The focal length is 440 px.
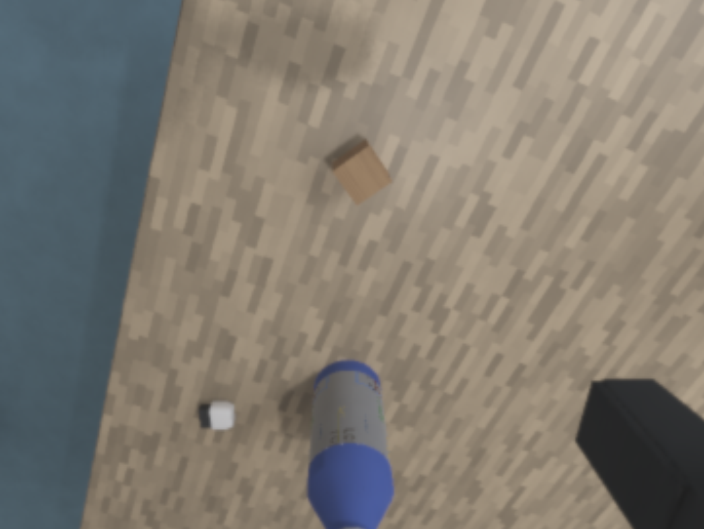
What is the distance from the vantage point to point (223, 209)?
13.36 inches

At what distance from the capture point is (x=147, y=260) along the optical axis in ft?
1.166

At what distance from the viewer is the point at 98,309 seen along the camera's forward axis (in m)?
1.153

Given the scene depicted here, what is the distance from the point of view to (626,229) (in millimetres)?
356

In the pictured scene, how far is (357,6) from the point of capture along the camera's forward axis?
0.285 meters

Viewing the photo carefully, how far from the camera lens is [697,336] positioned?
40.2cm

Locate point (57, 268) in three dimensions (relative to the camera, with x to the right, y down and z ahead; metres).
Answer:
(-0.747, 0.009, 1.099)

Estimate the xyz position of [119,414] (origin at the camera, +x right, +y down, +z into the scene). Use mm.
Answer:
(-225, 145, 423)

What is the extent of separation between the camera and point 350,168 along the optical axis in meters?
0.299

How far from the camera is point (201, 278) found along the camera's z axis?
0.364m

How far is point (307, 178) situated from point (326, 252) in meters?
0.062

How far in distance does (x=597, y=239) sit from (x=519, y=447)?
22.8 cm

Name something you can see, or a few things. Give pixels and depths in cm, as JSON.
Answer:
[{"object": "plug", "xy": [217, 414], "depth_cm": 40.7}, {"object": "cube", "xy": [361, 172], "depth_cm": 30.1}, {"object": "bottle", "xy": [350, 465], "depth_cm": 30.1}]

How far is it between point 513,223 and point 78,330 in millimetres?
1217

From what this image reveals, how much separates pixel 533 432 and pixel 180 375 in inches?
13.64
